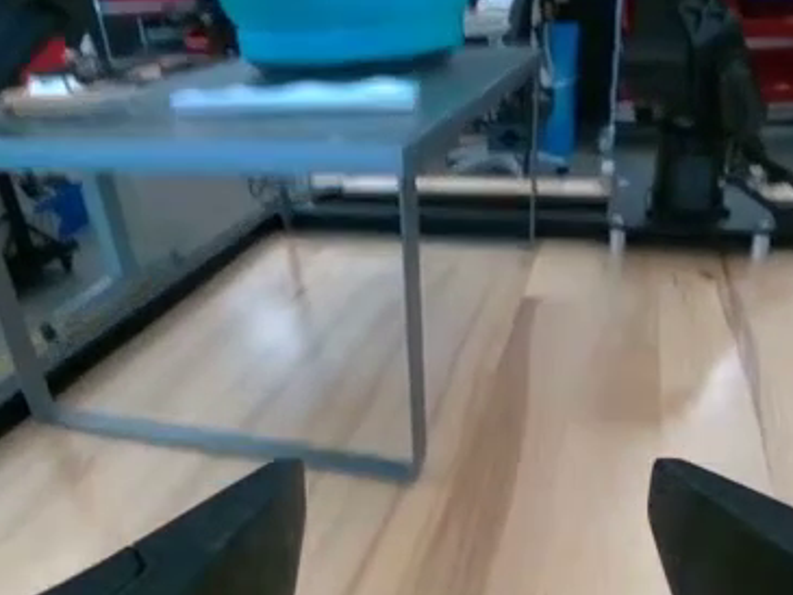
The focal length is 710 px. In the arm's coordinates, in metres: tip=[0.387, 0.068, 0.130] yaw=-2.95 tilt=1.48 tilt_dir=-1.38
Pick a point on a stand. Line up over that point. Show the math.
Stand: pixel (337, 142)
Where the gripper would land: below the image
Error right in the image: about -0.039 m
Error up in the image: about 0.181 m
Image right, in the arm's axes = (cos(yaw), sin(yaw)) = (cos(-2.95), sin(-2.95)) = (-0.982, -0.190)
Image up, in the arm's axes = (-sin(yaw), cos(yaw)) = (0.190, -0.982)
Move = error right * image right + error up * image up = -0.039 * (-0.982, -0.190) + 0.181 * (0.190, -0.982) = (0.073, -0.170) m
Goal = tip + move = (0.387, 0.068) + (0.073, -0.170) = (0.460, -0.102) m
Distance to move = sqrt(0.073^2 + (-0.170)^2) = 0.185 m
Lined up before moving (within 0.02 m)? 0.185 >= 0.02, so no
